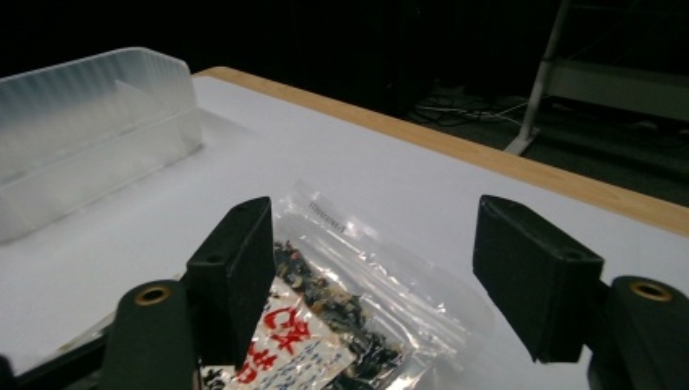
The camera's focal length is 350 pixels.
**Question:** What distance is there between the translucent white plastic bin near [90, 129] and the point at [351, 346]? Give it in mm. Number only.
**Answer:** 418

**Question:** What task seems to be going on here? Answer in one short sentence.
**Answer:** The gripper seems to be getting ready to pick up a clear plastic packet.

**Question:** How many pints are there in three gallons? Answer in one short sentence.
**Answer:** There are 24 pints in three gallons.

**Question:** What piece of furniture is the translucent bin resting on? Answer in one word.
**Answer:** Table

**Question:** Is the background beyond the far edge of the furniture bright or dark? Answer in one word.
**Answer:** Dark

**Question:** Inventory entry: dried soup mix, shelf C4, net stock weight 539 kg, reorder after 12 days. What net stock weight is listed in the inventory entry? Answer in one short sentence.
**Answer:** The listed net stock weight is 539 kg.

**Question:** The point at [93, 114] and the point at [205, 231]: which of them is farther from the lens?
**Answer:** point at [93, 114]

